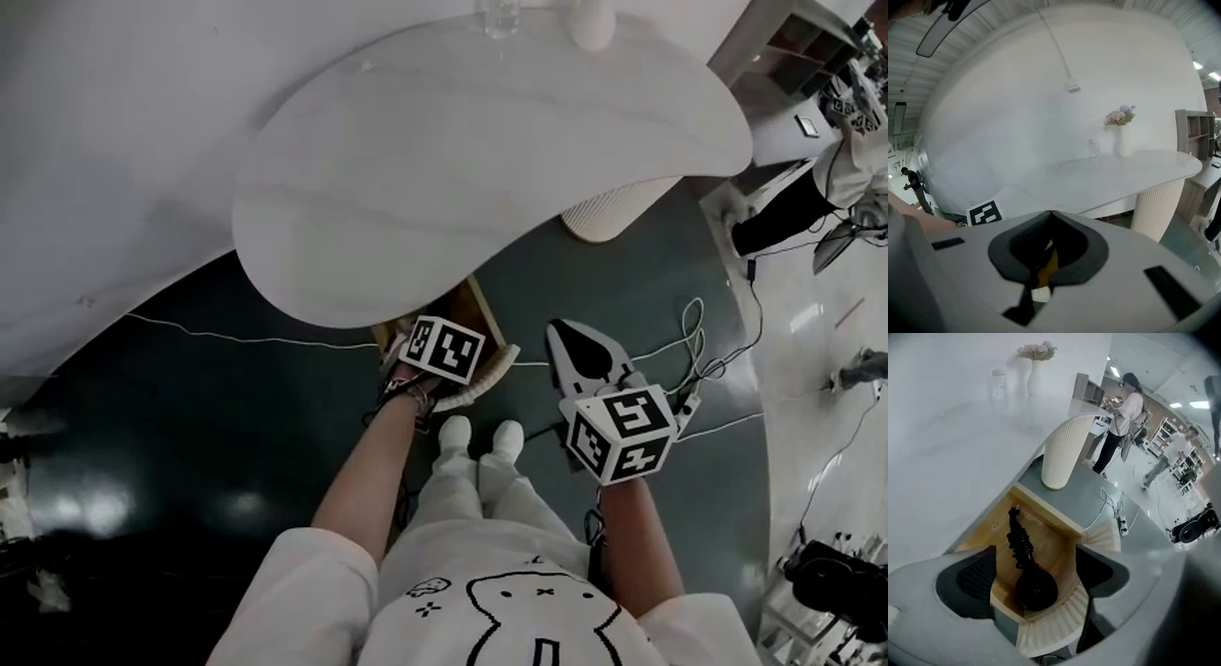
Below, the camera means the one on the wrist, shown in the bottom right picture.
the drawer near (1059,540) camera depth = 0.277 meters
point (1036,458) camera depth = 1.130 meters
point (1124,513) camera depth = 1.089 meters
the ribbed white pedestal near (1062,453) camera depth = 0.673 meters
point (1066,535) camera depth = 0.253 meters
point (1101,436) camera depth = 1.510 meters
